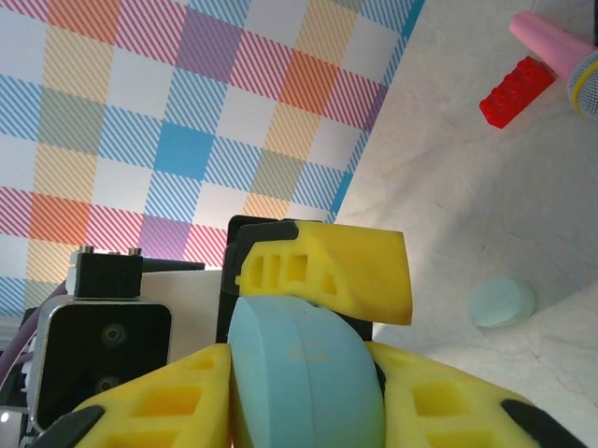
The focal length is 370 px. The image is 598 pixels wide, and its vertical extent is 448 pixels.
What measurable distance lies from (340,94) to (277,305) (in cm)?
63.4

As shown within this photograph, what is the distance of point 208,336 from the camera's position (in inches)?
6.31

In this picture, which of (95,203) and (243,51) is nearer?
(243,51)

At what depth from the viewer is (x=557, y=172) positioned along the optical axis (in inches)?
12.88

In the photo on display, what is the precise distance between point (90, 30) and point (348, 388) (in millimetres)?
634

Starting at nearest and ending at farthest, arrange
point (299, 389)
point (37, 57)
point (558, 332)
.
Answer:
point (299, 389) → point (558, 332) → point (37, 57)

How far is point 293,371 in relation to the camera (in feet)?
0.221

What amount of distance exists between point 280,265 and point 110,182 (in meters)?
0.605

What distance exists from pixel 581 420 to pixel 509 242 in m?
0.154

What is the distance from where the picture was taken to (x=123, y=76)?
562 mm

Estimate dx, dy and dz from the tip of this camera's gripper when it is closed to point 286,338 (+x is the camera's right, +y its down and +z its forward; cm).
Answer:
(-0.3, -1.3, -2.0)

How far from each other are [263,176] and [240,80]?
174 mm

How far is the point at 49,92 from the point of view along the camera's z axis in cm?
54.7

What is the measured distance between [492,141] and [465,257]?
0.130m

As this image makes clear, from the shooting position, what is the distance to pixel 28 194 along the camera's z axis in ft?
1.972

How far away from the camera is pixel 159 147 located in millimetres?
620

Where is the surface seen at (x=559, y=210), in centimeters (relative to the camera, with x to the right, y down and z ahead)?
(23.2, -1.3, 31.9)

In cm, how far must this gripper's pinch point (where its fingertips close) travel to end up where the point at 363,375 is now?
2.5

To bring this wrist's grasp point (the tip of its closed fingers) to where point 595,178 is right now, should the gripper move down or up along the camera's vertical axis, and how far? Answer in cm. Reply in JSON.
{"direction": "up", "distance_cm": 7.3}

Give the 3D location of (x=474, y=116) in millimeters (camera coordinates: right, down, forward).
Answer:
(212, -129, 430)

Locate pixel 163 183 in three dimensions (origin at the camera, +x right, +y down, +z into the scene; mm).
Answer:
(-232, -74, 648)

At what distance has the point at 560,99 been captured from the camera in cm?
33.7

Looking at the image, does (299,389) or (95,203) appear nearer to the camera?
(299,389)

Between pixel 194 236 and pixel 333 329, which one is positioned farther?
pixel 194 236

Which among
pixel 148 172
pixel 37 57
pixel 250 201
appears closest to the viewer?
pixel 37 57

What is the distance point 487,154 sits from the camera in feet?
1.319

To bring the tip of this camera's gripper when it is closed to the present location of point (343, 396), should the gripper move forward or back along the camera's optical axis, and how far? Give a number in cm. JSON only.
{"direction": "back", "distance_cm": 2.6}
